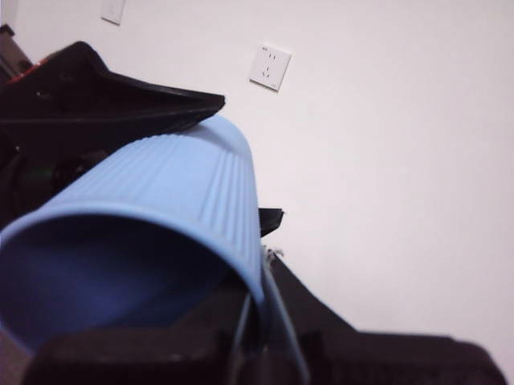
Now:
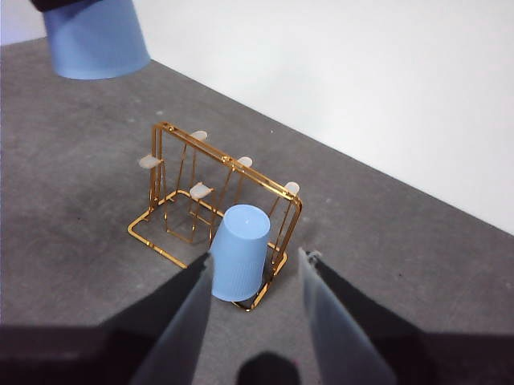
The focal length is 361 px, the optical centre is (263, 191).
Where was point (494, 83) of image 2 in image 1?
[475, 278]
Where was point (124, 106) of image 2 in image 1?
hidden
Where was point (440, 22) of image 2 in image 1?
[422, 217]
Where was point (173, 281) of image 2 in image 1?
on the gripper
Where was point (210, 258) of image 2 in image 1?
on the gripper
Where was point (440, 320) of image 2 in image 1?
out of view
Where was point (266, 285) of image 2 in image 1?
out of view
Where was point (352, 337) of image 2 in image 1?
on the gripper
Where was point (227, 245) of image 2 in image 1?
out of view
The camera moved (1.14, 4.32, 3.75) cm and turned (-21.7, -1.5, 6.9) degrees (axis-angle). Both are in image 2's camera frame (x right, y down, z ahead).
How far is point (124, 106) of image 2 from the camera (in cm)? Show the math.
In image 1: hidden, so can't triangulate
Depth by eye ≈ 77.7 cm
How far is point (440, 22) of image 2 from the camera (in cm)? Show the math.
In image 1: (422, 217)
Lens distortion: small
With the camera's turn undone = (422, 217) rotated by (21.7, 1.5, -6.9) degrees = (436, 54)
Disparity in y = 54 − 22 = 32 px
Pixels from centre = 54 − 191 = -137 px
Depth = (focal length × move down − pixels from centre × move ahead) / disparity = (361 × 4.32 − (-137) × 3.75) / 32 = (1559.52 − (-513.75)) / 32 = 2073.27 / 32 = 64.8 cm
